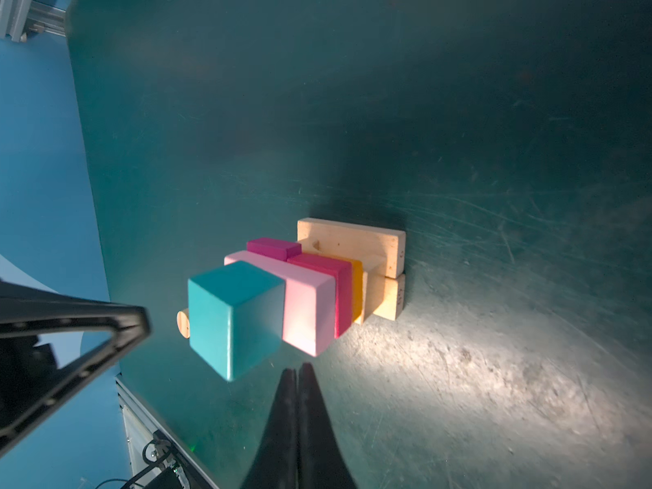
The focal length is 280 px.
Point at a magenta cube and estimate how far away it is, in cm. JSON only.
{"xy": [280, 250], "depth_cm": 14.0}
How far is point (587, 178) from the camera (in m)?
0.118
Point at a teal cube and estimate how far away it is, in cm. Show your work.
Position in the image: (237, 294)
Edge pixels: (191, 322), (282, 319)
Apparent size = √((282 − 191)² + (322 − 319)²) = 91 px
Real size ≈ 3.7 cm
Distance = focal length × real size ÷ apparent size = 280 × 3.7 ÷ 91 = 11.4 cm
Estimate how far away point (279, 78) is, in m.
0.215
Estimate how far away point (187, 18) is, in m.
0.279
